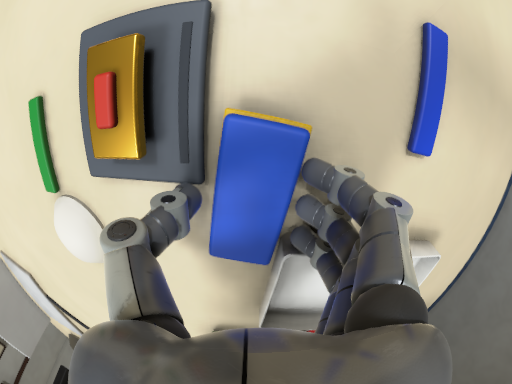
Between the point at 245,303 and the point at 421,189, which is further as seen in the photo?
the point at 245,303

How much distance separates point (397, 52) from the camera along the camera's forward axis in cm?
11.5

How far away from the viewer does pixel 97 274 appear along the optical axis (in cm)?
26.7

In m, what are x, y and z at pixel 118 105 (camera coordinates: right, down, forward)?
(-0.093, -0.059, 0.109)

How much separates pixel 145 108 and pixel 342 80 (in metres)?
0.155

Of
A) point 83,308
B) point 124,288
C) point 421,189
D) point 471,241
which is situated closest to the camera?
point 124,288

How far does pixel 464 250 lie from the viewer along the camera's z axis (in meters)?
0.225

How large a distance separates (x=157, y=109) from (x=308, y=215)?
0.139m

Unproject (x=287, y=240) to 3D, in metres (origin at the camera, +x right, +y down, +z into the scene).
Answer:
(0.029, 0.045, 0.186)

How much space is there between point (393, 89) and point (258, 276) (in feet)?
0.803

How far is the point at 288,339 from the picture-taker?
3.0 cm

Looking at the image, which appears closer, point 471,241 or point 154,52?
point 154,52

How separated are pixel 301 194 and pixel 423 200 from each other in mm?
152

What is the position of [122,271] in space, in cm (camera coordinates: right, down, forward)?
(-5.6, 3.3, 6.8)

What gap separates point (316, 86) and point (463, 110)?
7.12 inches

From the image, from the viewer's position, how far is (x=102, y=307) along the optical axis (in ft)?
1.110

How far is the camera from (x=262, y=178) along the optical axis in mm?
145

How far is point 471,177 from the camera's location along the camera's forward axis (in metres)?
0.162

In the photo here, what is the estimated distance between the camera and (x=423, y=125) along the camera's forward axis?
0.132 m

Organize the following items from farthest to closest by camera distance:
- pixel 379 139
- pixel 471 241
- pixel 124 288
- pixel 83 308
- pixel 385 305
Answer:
pixel 83 308, pixel 471 241, pixel 379 139, pixel 124 288, pixel 385 305

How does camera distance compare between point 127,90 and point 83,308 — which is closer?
point 127,90

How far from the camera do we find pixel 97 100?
0.099 meters

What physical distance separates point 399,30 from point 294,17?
9.5cm
